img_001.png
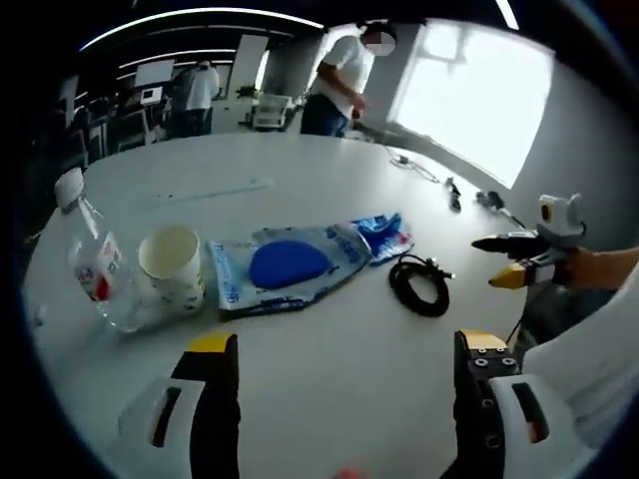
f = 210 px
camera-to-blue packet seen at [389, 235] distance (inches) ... 16
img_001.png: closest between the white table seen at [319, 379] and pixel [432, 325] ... white table seen at [319, 379]
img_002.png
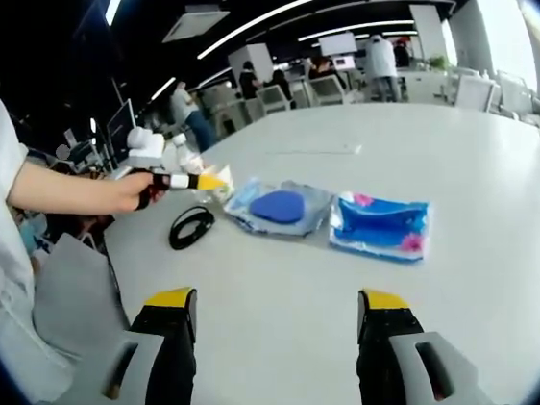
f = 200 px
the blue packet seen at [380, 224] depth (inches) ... 9
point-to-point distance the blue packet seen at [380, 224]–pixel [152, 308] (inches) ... 10
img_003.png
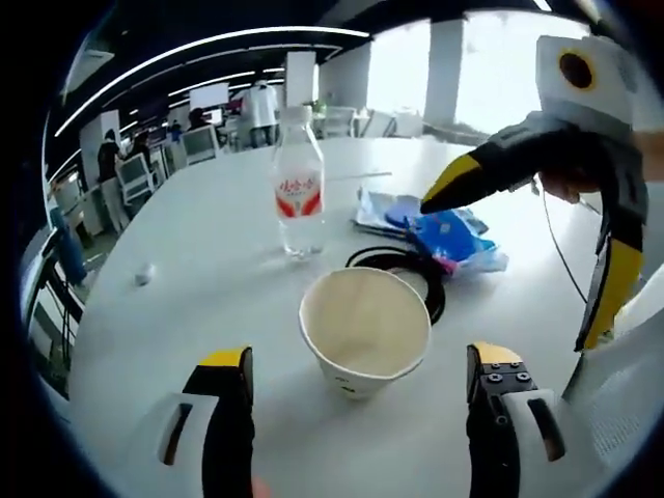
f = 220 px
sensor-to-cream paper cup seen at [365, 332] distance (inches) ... 6
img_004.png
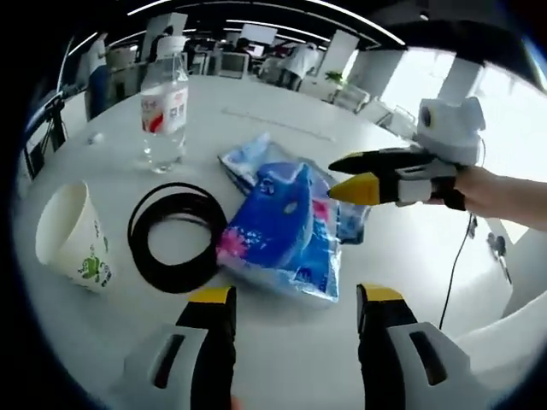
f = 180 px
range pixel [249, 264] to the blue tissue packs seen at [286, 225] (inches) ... 2
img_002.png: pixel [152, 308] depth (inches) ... 3
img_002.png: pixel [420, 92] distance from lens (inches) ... 78
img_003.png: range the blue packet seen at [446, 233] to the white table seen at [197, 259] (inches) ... 14
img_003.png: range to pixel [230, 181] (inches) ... 20
